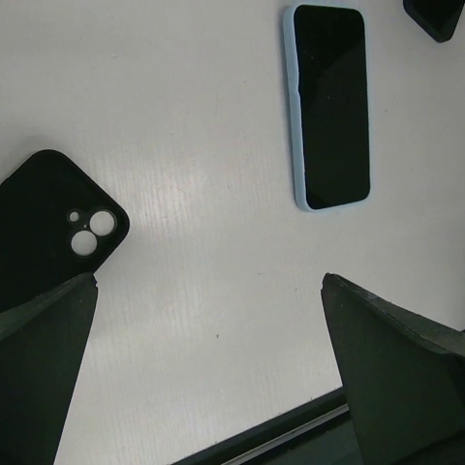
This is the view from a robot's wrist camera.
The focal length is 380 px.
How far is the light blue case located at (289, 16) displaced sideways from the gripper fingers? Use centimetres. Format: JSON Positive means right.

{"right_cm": 6.0}

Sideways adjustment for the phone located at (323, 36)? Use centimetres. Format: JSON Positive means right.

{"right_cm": 9.0}

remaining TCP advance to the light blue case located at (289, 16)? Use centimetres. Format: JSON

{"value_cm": 23.3}

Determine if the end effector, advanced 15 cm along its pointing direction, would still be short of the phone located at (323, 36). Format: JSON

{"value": true}

